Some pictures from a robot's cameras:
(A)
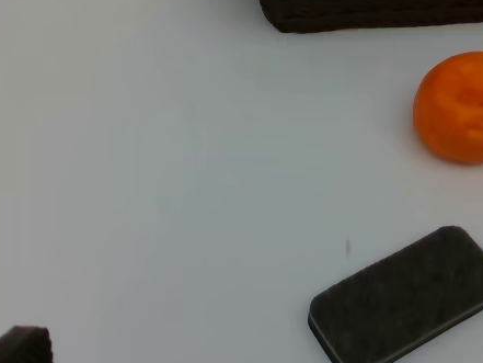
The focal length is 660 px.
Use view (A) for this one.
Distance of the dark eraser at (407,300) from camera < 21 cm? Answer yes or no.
No.

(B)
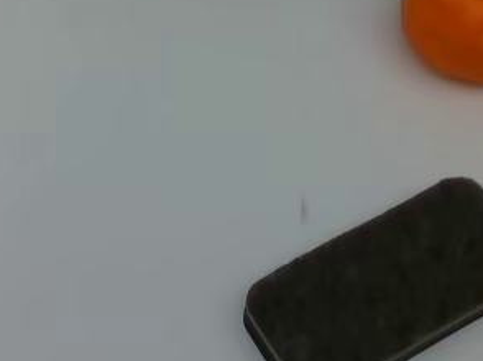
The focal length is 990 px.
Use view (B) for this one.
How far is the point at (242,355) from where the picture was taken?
~38.7 cm.

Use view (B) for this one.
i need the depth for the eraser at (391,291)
~38.7 cm.

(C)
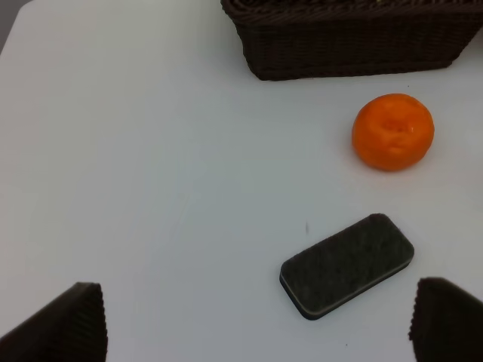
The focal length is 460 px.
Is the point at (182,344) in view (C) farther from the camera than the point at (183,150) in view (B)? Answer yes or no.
No.

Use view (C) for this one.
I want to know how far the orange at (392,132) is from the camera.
~42.0 cm.

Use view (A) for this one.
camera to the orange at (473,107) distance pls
~41.7 cm.

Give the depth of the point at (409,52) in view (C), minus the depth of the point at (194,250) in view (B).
9.1 cm.

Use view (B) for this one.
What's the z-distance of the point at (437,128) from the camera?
~44.6 cm.

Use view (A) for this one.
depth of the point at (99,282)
~40.5 cm.

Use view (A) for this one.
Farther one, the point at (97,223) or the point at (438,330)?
The point at (97,223).

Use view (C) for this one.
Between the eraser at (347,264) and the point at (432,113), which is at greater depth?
The point at (432,113).

